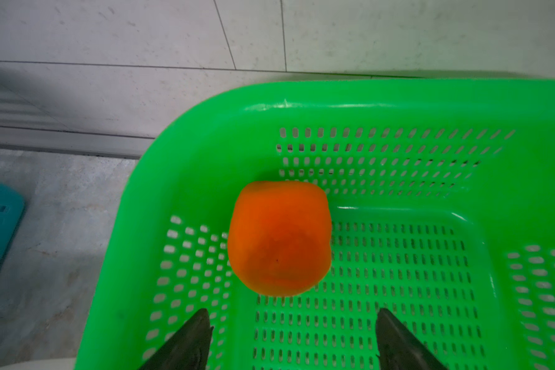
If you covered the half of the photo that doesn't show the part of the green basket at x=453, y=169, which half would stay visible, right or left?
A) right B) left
A
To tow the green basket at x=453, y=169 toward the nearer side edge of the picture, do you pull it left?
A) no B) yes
A
